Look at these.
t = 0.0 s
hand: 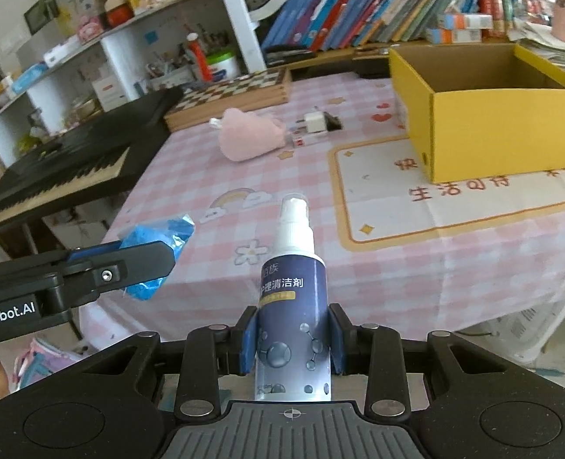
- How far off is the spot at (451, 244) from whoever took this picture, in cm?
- The camera is 29.2 centimeters from the spot at (451, 244).
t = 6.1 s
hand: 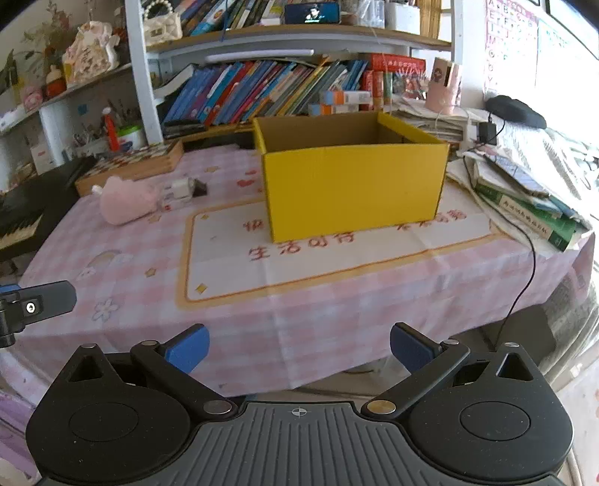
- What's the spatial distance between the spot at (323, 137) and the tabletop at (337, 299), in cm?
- roughly 32.6 centimeters
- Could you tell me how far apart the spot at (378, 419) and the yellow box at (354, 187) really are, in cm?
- They're about 29.7 centimeters apart.
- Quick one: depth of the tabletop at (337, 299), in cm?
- Roughly 28.1 centimeters.
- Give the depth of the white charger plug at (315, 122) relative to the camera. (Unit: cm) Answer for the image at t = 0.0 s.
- Close to 47.6 centimeters.
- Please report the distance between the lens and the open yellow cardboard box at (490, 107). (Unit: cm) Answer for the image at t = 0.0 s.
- Around 27.8 centimeters.
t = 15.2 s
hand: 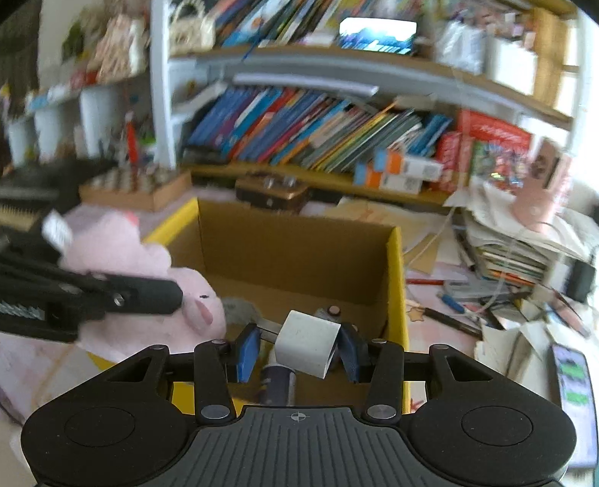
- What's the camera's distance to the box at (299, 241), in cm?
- Roughly 32.0 centimeters.
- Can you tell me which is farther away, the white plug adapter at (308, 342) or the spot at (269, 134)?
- The spot at (269, 134) lies farther out.
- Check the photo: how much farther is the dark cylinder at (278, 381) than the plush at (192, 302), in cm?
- Close to 8.3 centimeters.
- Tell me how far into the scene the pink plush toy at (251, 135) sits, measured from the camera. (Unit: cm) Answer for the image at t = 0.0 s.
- Approximately 47.5 centimeters.
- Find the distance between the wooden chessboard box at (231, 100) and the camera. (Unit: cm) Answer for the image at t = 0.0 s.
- The depth is 65.7 centimeters.
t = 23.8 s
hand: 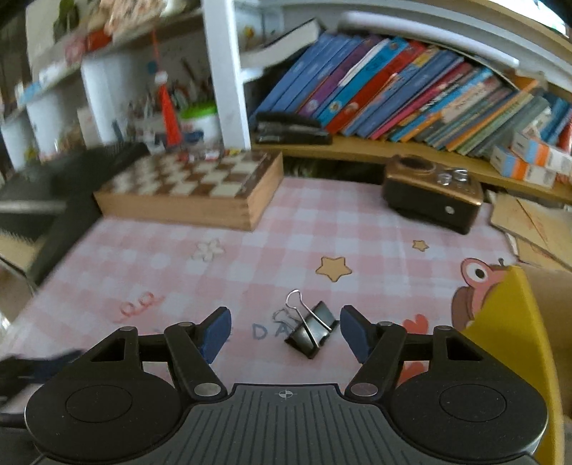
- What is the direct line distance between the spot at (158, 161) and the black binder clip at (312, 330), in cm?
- Straight line: 38.0 centimeters.
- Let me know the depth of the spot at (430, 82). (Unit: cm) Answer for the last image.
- About 32.7 centimeters from the camera.
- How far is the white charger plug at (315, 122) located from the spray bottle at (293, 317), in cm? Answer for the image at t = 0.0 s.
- Straight line: 40.7 centimeters.
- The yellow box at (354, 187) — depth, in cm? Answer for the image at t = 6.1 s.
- Close to 31.9 centimeters.
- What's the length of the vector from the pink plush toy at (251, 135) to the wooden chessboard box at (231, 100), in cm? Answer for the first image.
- It comes to 23.5 centimeters.
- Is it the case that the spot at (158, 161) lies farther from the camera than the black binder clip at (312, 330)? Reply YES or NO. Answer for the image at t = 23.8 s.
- YES
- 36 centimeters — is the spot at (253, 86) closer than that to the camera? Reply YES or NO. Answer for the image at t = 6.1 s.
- NO
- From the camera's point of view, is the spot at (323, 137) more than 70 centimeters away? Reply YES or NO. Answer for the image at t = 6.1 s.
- NO
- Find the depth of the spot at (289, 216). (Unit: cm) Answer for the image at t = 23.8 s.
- Depth: 33.6 centimeters.
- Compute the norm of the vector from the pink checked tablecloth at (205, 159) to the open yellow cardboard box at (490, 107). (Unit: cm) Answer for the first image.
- Best guess: 45.1 centimeters.
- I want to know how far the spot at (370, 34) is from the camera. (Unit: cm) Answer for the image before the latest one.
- The depth is 42.6 centimeters.
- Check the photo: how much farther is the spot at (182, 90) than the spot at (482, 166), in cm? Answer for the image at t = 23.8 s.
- The spot at (182, 90) is farther by 18.2 centimeters.
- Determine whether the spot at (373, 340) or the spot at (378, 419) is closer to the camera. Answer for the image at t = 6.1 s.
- It's the spot at (378, 419).
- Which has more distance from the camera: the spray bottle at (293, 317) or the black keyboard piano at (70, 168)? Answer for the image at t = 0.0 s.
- The black keyboard piano is deeper.
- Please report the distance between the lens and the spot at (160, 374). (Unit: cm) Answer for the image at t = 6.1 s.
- Looks like 6.6 centimeters.
